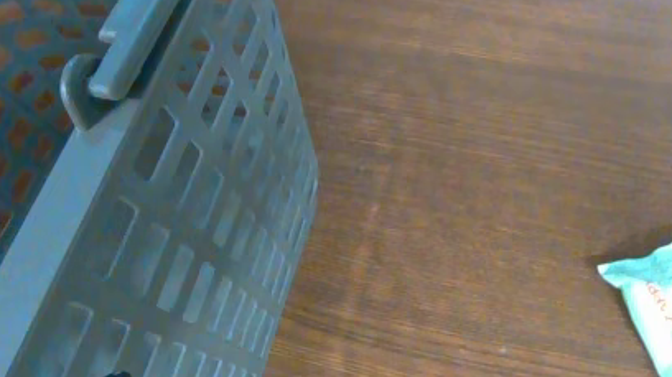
Looking through the camera, pixel x=63, y=344 is about 167mm away.
From the viewpoint of this photo, pixel x=435, y=139 is 452mm away.
Relative to the camera, pixel x=284, y=249 sits at a depth of 381mm.
The nearer to the camera, of pixel x=577, y=239 and pixel x=656, y=348, is pixel x=656, y=348.
The estimated depth of pixel x=137, y=244 from the camera is 199mm.
From where the picture was taken, pixel x=140, y=277 is about 205mm away.
